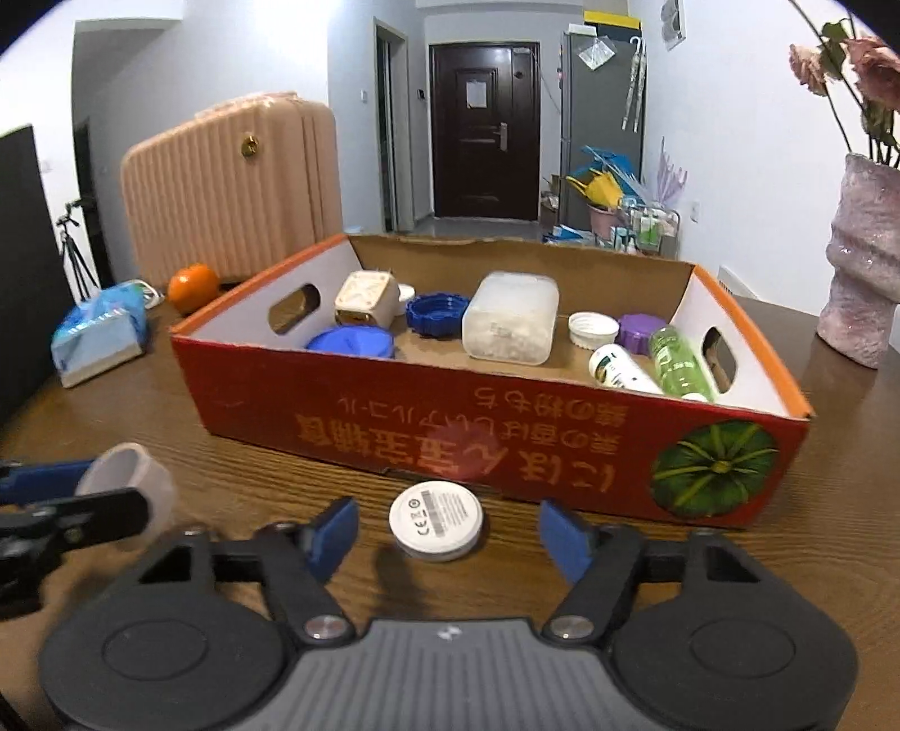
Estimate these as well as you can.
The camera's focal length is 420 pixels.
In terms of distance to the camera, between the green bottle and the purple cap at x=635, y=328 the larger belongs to the purple cap.
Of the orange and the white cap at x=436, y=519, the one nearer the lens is the white cap.
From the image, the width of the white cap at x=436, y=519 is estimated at 0.04 m.
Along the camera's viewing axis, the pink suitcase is 0.39 m out.
